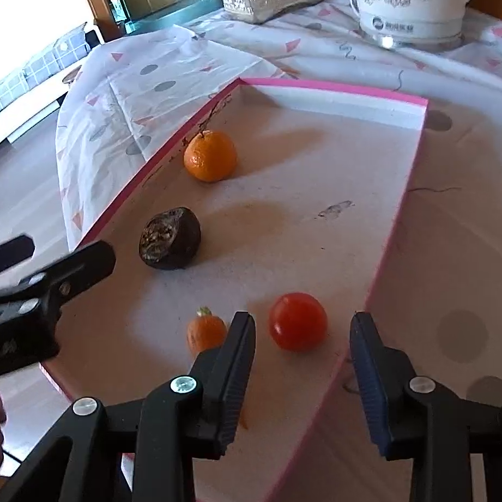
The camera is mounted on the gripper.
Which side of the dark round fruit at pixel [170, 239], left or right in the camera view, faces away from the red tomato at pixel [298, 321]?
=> Left
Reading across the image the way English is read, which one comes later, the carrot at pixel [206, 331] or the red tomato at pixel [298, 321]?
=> The red tomato
